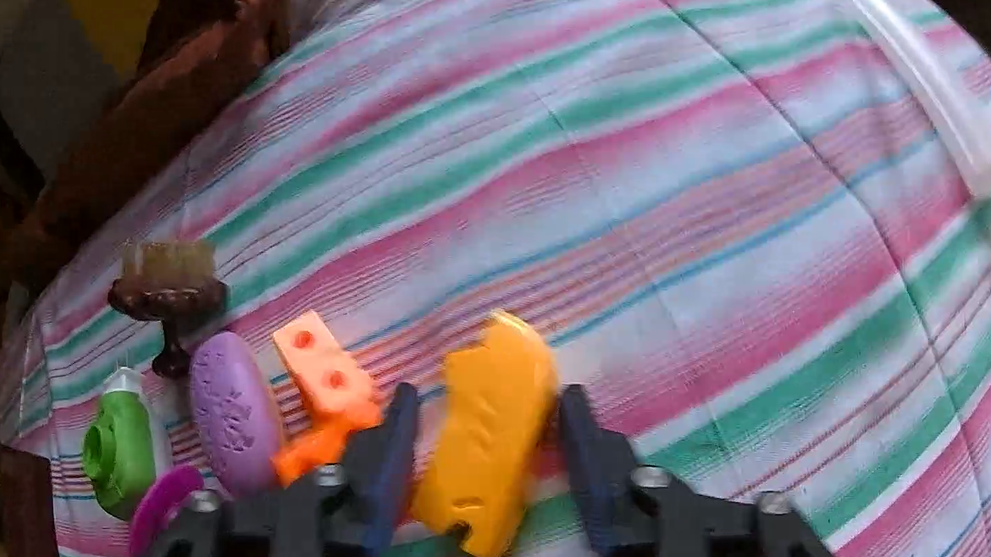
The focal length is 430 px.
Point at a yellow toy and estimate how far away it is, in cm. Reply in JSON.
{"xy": [499, 384], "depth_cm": 11.1}
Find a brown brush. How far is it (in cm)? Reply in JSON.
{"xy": [168, 283], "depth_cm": 14.7}
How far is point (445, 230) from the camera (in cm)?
16.6
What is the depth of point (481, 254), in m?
0.157
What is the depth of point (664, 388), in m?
0.120
